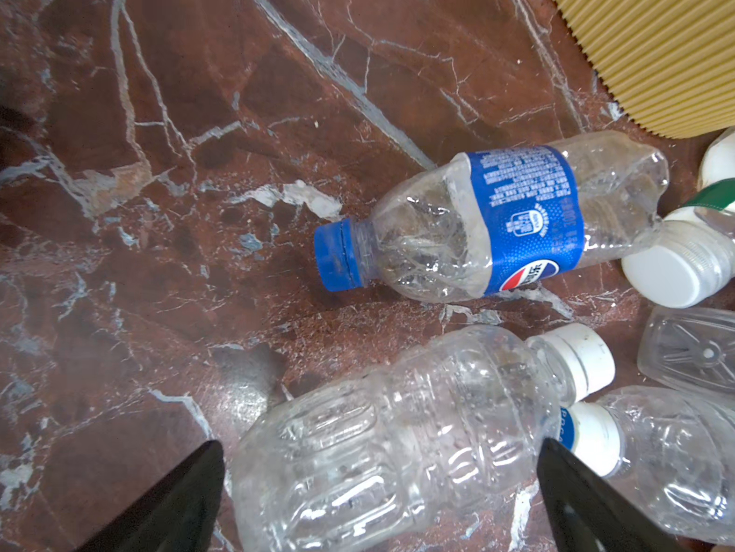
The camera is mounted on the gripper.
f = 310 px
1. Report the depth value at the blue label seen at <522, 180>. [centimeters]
Roughly 13.3cm from the viewpoint.
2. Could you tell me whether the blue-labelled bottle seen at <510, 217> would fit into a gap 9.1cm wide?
yes
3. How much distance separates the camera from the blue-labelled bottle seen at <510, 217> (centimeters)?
That's 13.0cm.
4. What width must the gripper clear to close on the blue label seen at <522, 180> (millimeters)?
I'd estimate 40mm.
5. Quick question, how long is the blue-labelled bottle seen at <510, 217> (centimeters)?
About 15.7cm.
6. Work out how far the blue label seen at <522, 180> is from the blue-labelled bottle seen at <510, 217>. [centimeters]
Around 1.7cm, point to point.
